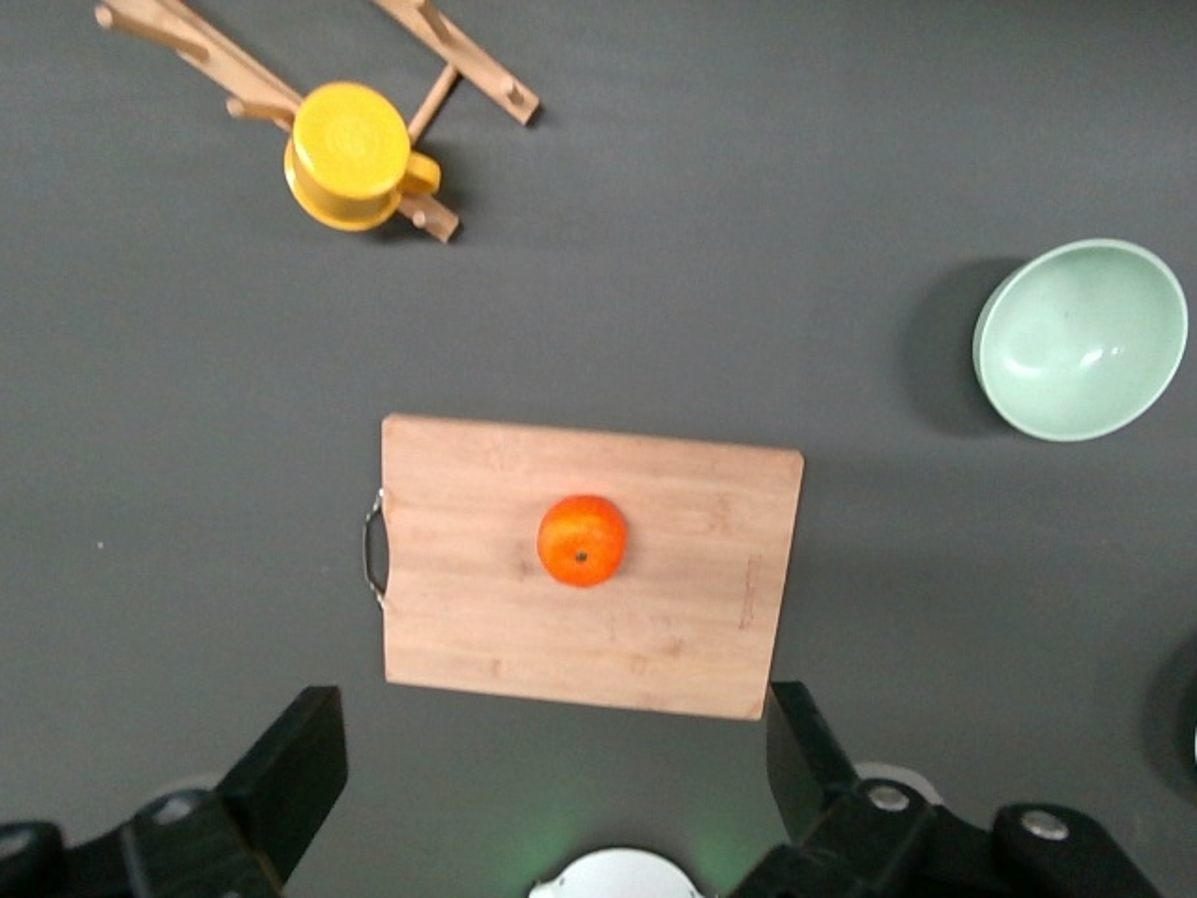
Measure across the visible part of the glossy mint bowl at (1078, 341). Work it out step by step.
True size: about 13.0 cm
Edge pixels: (1035, 259), (1131, 419)
Size in the image = sqrt((1131 - 1035)^2 + (419 - 259)^2) = 187 px
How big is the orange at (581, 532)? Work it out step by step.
True size: about 6.7 cm
Edge pixels: (581, 496), (581, 586)
Size in the image = 586 - 496 = 90 px
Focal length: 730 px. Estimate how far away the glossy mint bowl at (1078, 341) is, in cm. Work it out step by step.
Distance = focal length * true size / size in the image = 730 * 13.0 / 187 = 50.7 cm
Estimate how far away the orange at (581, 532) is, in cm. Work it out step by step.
Distance = focal length * true size / size in the image = 730 * 6.7 / 90 = 54.3 cm
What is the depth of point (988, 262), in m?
0.53
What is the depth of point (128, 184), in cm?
54.4
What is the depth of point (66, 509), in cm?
61.8
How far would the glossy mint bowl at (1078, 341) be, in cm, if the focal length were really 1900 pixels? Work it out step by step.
Distance = focal length * true size / size in the image = 1900 * 13.0 / 187 = 132.1 cm
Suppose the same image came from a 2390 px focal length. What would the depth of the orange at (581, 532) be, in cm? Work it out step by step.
Distance = focal length * true size / size in the image = 2390 * 6.7 / 90 = 177.9 cm
